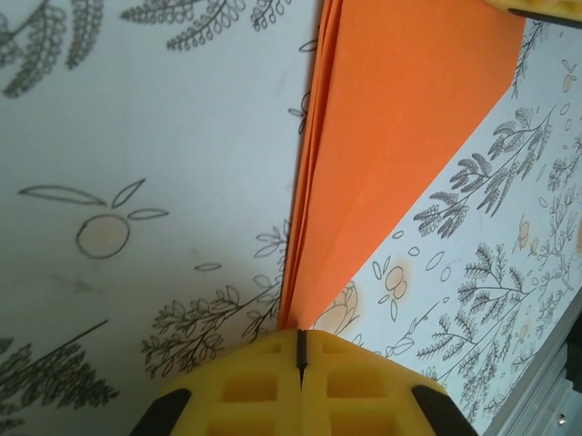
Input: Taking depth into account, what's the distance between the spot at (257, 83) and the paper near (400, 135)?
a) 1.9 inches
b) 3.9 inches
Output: a
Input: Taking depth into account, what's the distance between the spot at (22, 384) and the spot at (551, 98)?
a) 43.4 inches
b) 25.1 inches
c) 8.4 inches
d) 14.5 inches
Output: c
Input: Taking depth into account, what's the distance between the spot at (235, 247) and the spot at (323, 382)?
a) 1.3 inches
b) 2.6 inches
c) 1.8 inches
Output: a
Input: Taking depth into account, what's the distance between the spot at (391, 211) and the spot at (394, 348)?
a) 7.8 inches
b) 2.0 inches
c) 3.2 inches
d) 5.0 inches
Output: b
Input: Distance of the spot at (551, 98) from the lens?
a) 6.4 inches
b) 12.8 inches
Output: a
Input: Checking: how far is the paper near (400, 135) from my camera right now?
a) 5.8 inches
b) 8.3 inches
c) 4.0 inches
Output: c
